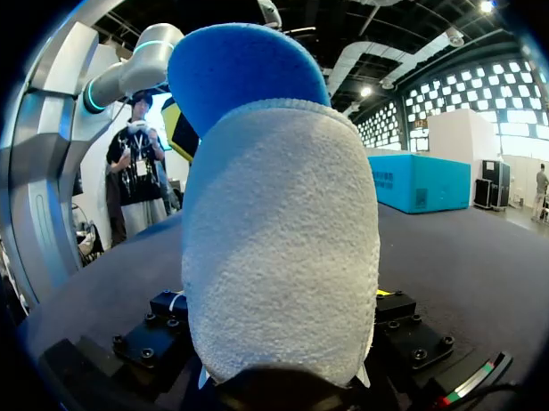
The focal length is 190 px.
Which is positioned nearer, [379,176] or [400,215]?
[400,215]

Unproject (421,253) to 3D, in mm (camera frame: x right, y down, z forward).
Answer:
(197, 62, 188)

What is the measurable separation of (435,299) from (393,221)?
24.6 cm

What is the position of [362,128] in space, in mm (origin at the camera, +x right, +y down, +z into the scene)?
(3649, -3308, 6833)

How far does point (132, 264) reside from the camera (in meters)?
0.210

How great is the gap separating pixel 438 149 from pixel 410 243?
5878 mm

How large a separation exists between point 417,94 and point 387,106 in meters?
1.595

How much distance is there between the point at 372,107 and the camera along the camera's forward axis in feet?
20.100

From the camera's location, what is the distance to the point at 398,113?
4.965 metres

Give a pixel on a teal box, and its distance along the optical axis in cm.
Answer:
[423,182], 34.0 cm

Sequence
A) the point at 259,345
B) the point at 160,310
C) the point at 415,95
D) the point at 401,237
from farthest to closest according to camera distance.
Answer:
the point at 415,95 > the point at 401,237 > the point at 160,310 > the point at 259,345

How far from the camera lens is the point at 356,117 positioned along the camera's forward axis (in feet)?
22.622

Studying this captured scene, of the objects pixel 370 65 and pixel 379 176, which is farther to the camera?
pixel 370 65

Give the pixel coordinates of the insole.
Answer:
(246,68)

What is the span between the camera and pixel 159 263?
0.217 m

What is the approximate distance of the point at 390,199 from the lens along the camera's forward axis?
43.6cm

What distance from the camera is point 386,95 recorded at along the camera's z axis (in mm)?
5083

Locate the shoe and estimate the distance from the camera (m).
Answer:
[281, 253], 0.045 m

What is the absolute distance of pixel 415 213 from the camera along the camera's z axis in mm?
354

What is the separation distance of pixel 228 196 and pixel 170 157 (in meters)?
3.906
